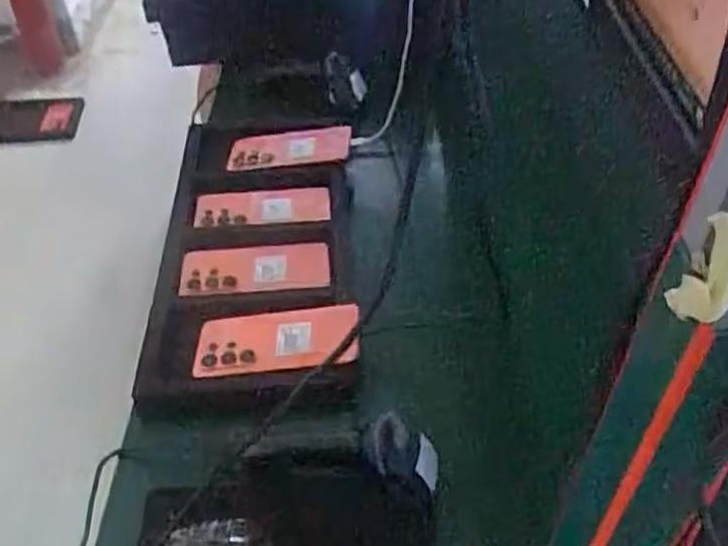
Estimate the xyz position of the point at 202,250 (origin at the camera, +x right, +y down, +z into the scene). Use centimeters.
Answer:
(-18.6, -2.6, 83.9)

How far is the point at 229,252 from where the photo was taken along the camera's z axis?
83.8 centimetres

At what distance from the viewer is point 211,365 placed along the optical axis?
73.3cm

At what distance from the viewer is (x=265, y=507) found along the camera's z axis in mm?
614

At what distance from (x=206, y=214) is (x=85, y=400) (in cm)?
110.6

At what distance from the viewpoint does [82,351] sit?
1.850 m

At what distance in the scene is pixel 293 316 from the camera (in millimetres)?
757

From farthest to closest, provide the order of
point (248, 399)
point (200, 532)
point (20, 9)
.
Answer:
point (20, 9) → point (248, 399) → point (200, 532)

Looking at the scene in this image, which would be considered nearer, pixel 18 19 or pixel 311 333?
pixel 311 333

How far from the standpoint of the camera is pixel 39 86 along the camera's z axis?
2430 mm

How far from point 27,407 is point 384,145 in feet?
4.151

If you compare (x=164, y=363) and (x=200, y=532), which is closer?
(x=200, y=532)

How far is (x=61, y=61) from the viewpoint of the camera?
97.45 inches

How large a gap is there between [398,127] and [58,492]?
1.311 meters

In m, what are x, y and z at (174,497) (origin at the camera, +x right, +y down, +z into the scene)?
(-0.165, 0.196, 0.635)

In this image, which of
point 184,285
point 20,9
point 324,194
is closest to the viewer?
point 184,285

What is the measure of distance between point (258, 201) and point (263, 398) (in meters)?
0.312

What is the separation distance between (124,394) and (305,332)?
123.3 cm

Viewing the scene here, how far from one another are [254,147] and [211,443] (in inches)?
18.52

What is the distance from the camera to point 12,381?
1794 millimetres

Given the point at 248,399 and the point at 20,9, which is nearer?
the point at 248,399

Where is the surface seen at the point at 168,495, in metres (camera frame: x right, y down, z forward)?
(-0.170, 0.195, 0.636)

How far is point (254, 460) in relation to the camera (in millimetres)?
643
